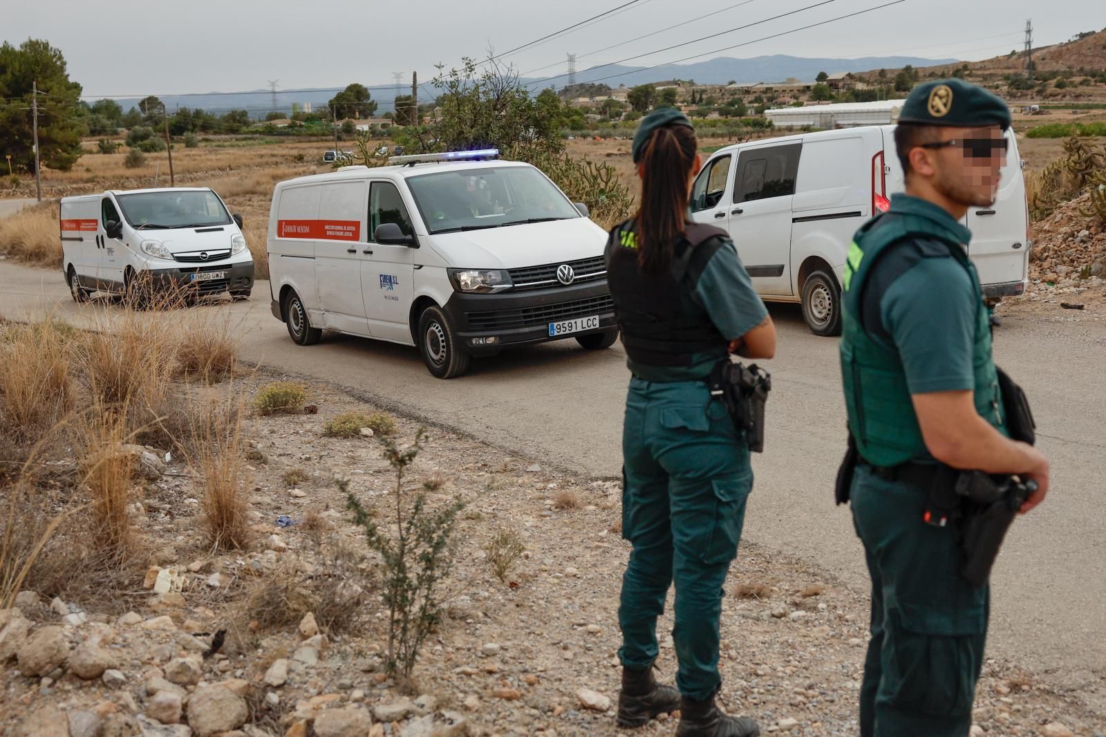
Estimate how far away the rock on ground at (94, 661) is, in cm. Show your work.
Opposite edges: (66, 663), (117, 663)
True size ≈ 16.8 cm
Apparent size = 117 - 66 = 51 px
Focal length ≈ 1080 px
Distance from the camera = focal length × true size / apparent size = 1080 × 16.8 / 51 = 355.8 cm
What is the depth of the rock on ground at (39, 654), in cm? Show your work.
Opposite edges: (17, 651), (69, 651)
True size ≈ 17.3 cm
Apparent size = 69 - 17 = 52 px
Distance from the camera = focal length × true size / apparent size = 1080 × 17.3 / 52 = 359.3 cm
